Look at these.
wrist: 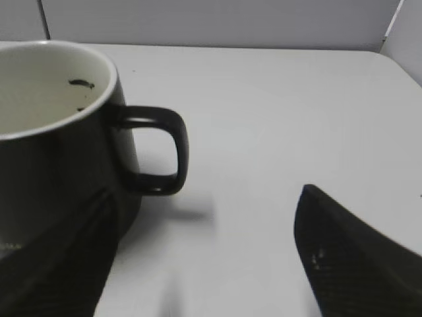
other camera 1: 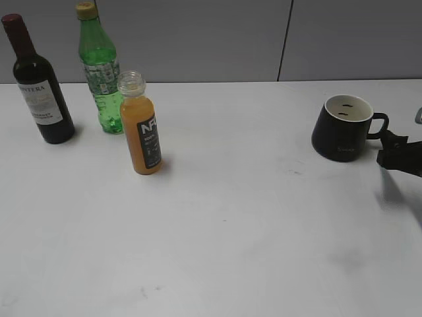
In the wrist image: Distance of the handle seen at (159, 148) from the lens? Somewhere near 9.1 in.
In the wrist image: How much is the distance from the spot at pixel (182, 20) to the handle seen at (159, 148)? About 7.3 in.
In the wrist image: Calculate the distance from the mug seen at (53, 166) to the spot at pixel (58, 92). I get 3.0 in.
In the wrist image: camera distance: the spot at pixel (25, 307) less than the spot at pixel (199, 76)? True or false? true
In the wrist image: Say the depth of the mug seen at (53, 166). I'd estimate 4.9 in.
